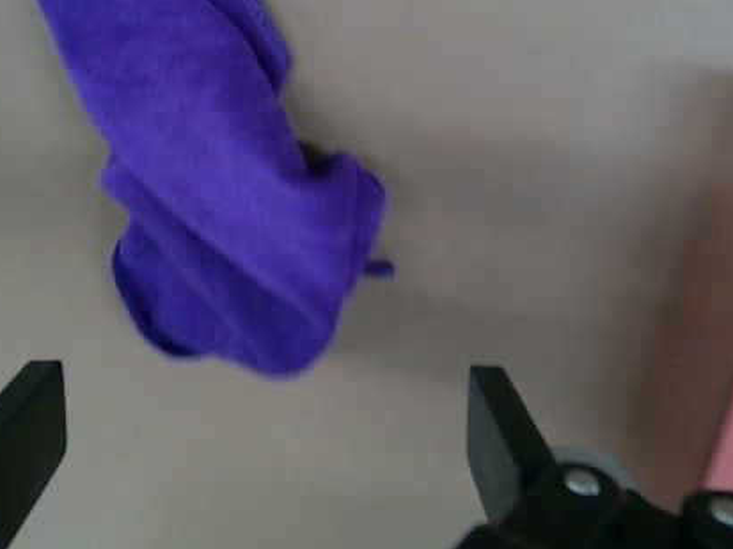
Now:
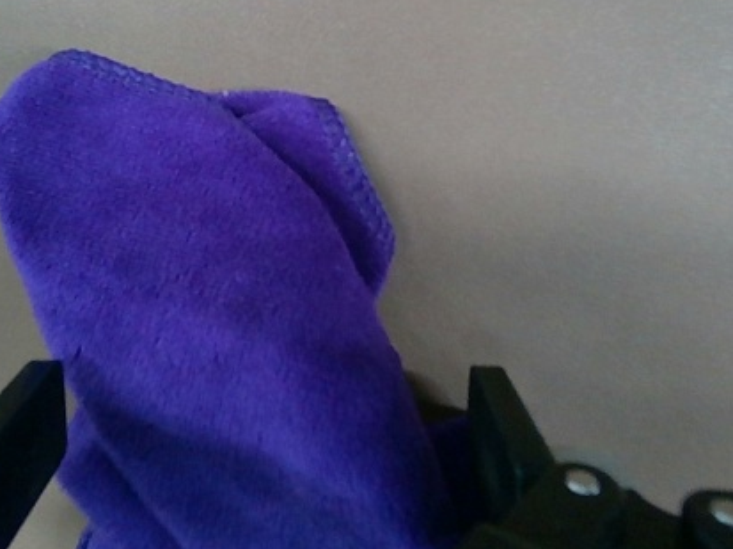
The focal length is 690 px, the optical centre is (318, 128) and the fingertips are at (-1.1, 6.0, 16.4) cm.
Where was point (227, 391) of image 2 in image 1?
[187, 121]
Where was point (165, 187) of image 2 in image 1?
[149, 24]
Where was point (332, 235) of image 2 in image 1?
[244, 46]
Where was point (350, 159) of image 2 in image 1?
[257, 7]
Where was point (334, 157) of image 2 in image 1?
[247, 6]
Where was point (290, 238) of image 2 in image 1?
[219, 47]
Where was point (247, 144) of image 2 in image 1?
out of view
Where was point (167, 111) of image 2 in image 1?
out of view
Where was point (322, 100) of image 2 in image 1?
out of view
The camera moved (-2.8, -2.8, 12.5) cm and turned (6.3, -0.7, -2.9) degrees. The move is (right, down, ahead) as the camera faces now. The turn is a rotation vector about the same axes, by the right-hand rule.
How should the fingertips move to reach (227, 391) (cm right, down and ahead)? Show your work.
In image 1: (187, 121)
Lens distortion: small
With the camera's turn undone = (187, 121) rotated by (-6.3, 0.7, 2.9) degrees = (194, 191)
Disparity in y = 191 - 391 = -200 px
Pixels from centre = 191 - 128 = 63 px
Depth = (focal length * move down - pixels from centre * move ahead) / disparity = (690 * (-2.8) - 63 * 12.5) / (-200) = (-1932 - 787.5) / (-200) = -2719.5 / (-200) = 13.6 cm
Right of the camera = (x - centre x) * depth / focal length = (227 - 318) * 13.6 / 690 = -1.8 cm
Down from the camera = (y - centre y) * depth / focal length = (391 - 128) * 13.6 / 690 = 5.2 cm
From the fingertips = (right, down, depth) - fingertips = (-1.8, 5.2, 13.6) - (-1.1, 6.0, 16.4) = (-0.7, -0.8, -2.8) cm
If I closed now, would that point be between the fingertips? maybe
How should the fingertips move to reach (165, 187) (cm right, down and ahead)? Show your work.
In image 1: (149, 24)
Lens distortion: small
With the camera's turn undone = (149, 24) rotated by (-6.3, 0.7, 2.9) degrees = (163, 93)
Disparity in y = 93 - 187 = -94 px
Pixels from centre = 93 - 128 = -35 px
Depth = (focal length * move down - pixels from centre * move ahead) / disparity = (690 * (-2.8) - (-35) * 12.5) / (-94) = (-1932 - (-437.5)) / (-94) = -1494.5 / (-94) = 15.9 cm
Right of the camera = (x - centre x) * depth / focal length = (165 - 318) * 15.9 / 690 = -3.5 cm
Down from the camera = (y - centre y) * depth / focal length = (187 - 128) * 15.9 / 690 = 1.4 cm
From the fingertips = (right, down, depth) - fingertips = (-3.5, 1.4, 15.9) - (-1.1, 6.0, 16.4) = (-2.4, -4.6, -0.5) cm
If I closed now, would that point be between the fingertips? no
